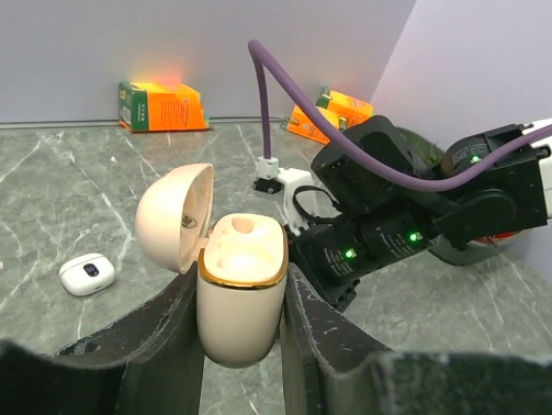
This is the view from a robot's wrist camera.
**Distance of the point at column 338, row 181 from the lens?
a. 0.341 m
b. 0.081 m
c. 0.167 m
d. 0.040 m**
a

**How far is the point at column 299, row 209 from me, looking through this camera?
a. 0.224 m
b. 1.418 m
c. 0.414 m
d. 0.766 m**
c

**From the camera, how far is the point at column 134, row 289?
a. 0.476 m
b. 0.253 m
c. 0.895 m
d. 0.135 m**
a

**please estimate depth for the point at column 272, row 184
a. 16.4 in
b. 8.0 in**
a

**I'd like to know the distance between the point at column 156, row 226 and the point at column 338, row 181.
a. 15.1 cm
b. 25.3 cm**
b

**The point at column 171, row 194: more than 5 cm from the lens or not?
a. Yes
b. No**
a

